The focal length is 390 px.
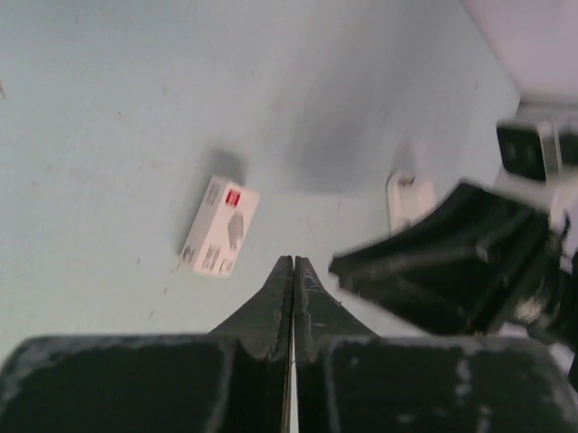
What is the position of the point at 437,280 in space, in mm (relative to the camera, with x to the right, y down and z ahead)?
(91, 40, 235)

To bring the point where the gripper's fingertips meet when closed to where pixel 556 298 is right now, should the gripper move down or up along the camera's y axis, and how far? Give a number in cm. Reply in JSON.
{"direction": "down", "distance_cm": 3.7}

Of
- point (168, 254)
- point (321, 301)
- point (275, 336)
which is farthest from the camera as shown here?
point (168, 254)

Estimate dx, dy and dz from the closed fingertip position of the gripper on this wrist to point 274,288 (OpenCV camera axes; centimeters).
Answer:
(-0.6, 0.2, -4.2)

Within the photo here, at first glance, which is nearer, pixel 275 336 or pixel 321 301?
pixel 275 336

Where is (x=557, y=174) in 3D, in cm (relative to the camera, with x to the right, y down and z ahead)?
(17.1, -2.7, 24.2)

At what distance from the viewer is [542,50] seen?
0.475 meters

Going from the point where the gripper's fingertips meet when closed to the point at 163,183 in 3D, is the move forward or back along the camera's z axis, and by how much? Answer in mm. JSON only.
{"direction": "forward", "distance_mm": 58}

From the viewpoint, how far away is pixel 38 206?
16.7 centimetres

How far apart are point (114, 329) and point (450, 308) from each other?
0.197 m

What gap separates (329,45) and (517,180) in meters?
0.164

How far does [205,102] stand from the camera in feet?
0.699

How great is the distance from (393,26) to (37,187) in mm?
292

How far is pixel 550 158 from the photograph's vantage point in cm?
23.9

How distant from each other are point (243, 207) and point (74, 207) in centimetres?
8.6

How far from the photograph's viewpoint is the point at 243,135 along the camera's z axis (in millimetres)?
238

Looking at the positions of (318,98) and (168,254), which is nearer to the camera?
(168,254)

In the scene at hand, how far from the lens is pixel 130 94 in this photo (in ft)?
0.598

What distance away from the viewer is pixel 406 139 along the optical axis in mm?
396

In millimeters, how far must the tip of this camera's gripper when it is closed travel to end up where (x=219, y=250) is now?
84

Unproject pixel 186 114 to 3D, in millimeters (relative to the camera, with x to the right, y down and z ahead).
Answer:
(-54, -54, 206)

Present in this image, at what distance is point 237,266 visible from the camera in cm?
26.4

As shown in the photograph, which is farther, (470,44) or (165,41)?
(470,44)

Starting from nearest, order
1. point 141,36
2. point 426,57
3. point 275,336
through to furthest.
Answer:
point 275,336, point 141,36, point 426,57

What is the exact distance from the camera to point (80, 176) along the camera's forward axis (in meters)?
0.176

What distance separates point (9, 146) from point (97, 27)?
2.41 inches

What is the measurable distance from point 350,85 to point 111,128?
0.190 meters
